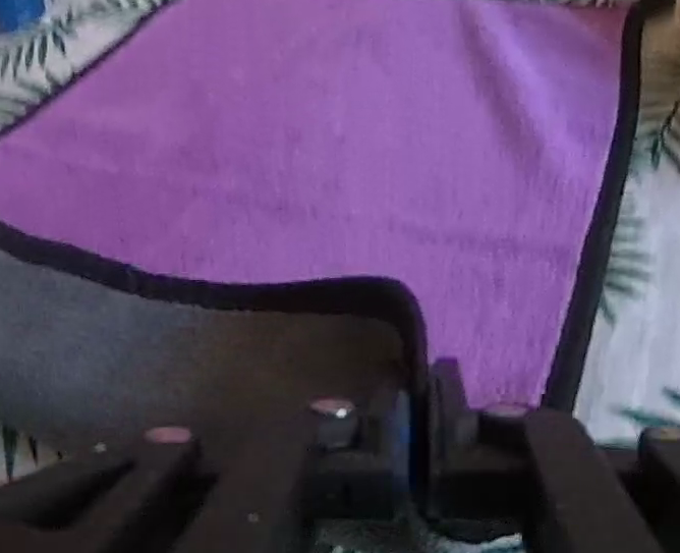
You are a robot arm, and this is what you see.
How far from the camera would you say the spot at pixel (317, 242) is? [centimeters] The spot at pixel (317, 242) sits 25.3 centimeters from the camera.
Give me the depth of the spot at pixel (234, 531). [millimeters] In camera coordinates, the spot at pixel (234, 531) has a depth of 70 millimeters.
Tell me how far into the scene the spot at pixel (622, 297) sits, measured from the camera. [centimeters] The spot at pixel (622, 297) sits 22.1 centimeters from the camera.
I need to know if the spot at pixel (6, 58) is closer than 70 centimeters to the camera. Yes
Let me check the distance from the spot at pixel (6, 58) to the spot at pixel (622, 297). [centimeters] Straight-line distance, the spot at pixel (6, 58) to the spot at pixel (622, 297): 38.0 centimeters.
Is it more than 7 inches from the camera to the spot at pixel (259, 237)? Yes
